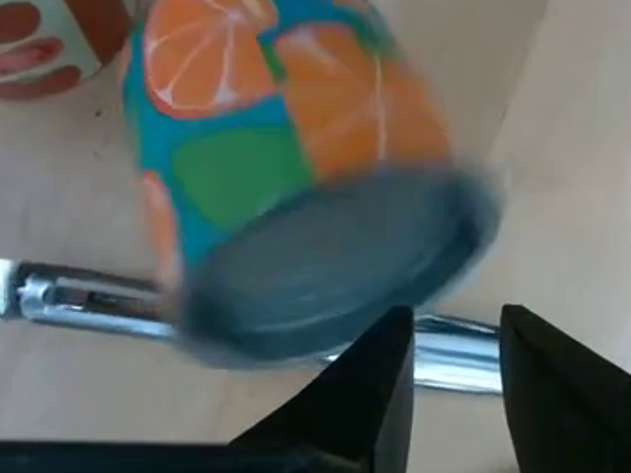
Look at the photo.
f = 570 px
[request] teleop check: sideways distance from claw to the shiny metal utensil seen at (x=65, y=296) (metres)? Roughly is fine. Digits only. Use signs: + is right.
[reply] -0.09
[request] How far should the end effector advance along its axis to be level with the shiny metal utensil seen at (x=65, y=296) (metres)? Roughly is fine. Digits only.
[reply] 0.02
